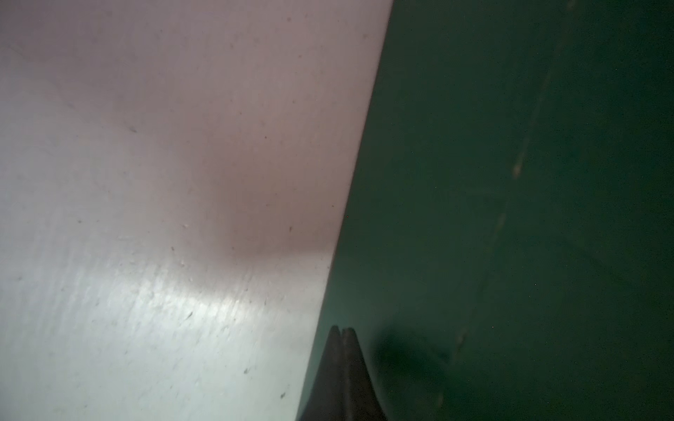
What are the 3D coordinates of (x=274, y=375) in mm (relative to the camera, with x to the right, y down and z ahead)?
(-36, 90, 134)

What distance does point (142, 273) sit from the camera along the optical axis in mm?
95

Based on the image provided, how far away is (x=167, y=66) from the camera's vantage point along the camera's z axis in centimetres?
8.4

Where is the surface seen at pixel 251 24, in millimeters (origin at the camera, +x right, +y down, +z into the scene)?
(-33, -67, 92)

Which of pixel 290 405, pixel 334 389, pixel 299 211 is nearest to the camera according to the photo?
pixel 334 389

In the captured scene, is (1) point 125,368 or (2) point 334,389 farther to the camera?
(1) point 125,368

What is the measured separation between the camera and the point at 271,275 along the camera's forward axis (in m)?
0.119

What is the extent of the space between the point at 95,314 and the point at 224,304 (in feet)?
0.151

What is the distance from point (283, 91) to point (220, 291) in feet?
0.296

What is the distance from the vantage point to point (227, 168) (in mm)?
100

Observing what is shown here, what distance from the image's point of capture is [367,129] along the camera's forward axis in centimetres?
11.9

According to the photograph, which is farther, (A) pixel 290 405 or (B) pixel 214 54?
(A) pixel 290 405

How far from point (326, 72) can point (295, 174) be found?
0.151ft

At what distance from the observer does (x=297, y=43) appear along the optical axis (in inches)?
3.93

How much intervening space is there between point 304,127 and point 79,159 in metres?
0.081

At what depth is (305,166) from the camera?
0.113m

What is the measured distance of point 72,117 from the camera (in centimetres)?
7.7
